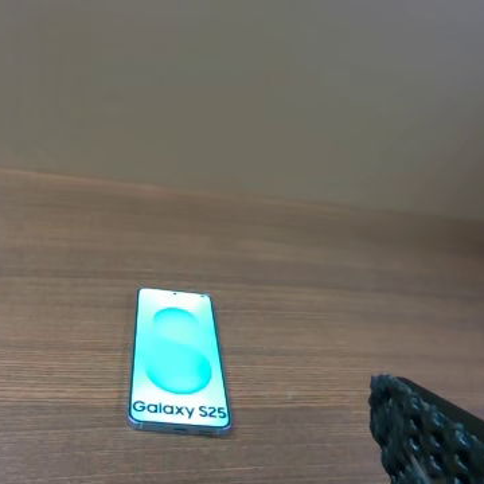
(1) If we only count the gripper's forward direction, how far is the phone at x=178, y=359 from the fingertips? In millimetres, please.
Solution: Roughly 193 millimetres ahead of the tips.
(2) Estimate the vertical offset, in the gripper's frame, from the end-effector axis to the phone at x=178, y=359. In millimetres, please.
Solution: Move the gripper 158 millimetres down.
